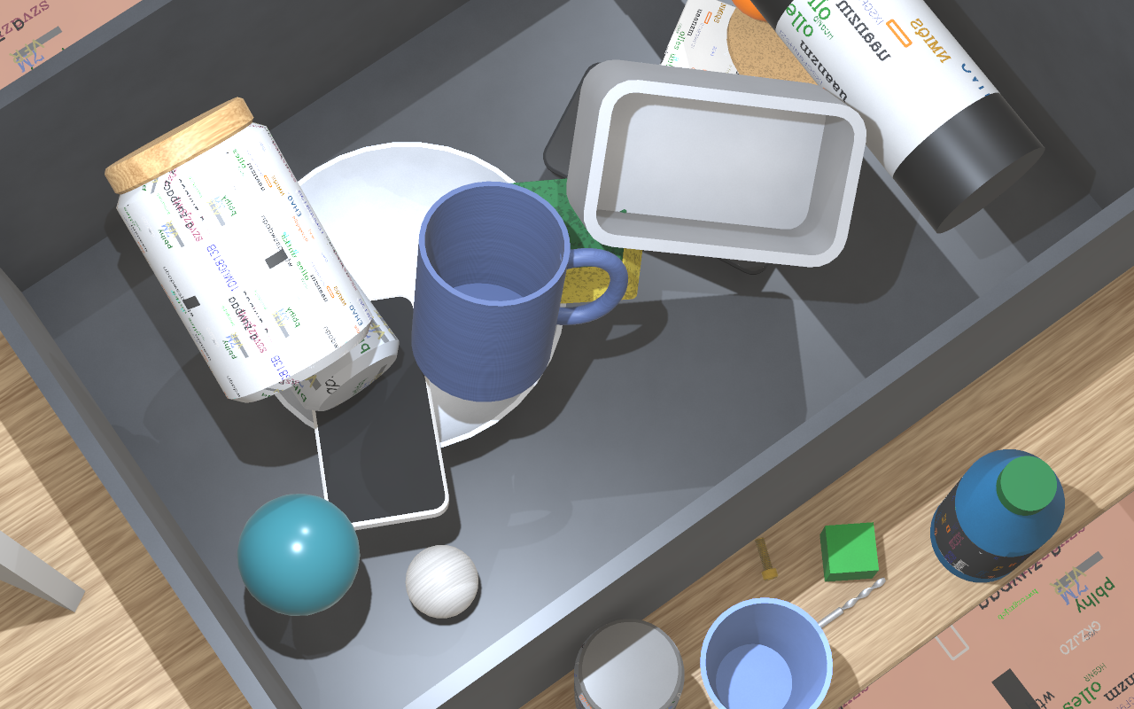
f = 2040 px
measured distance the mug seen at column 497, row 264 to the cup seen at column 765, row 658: 0.28 m
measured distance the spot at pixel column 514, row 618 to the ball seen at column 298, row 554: 0.18 m
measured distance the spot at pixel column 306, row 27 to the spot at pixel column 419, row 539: 0.31 m
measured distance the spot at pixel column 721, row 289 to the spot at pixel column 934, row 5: 0.24 m
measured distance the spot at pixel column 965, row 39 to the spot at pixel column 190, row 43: 0.50 m
